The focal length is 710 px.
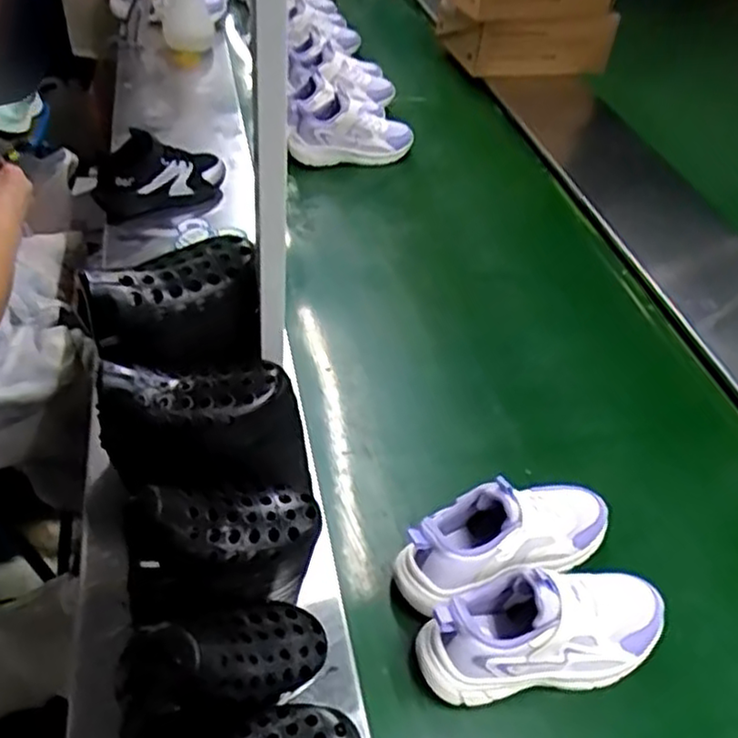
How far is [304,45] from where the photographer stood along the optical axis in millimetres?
1440

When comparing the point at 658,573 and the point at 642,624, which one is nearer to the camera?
the point at 642,624

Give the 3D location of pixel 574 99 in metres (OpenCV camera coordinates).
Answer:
(0.472, -0.618, 1.637)

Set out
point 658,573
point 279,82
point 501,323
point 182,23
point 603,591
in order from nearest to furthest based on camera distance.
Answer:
point 279,82
point 603,591
point 658,573
point 501,323
point 182,23

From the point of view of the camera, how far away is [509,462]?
2.720 feet

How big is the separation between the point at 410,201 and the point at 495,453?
0.742 m

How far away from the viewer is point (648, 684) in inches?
26.16

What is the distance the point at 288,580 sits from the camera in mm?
570

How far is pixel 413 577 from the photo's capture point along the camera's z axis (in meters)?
0.690

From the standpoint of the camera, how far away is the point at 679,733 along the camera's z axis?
0.643 metres

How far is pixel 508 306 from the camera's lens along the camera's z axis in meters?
0.993

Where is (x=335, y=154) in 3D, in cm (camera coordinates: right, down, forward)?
(-5.9, -38.2, 127.3)

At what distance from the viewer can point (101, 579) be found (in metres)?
0.676

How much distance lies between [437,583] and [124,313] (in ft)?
1.205

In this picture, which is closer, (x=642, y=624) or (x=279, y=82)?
(x=279, y=82)

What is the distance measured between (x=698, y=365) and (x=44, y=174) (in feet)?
4.248

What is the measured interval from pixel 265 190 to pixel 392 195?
938 millimetres

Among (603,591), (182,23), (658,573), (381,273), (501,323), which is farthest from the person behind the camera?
(182,23)

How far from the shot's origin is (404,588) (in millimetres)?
690

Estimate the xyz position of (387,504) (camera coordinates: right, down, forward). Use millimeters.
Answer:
(21, 150, 790)

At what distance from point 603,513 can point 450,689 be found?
24.7cm

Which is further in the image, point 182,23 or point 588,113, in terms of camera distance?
point 588,113

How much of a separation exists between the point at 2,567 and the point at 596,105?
163.1 centimetres
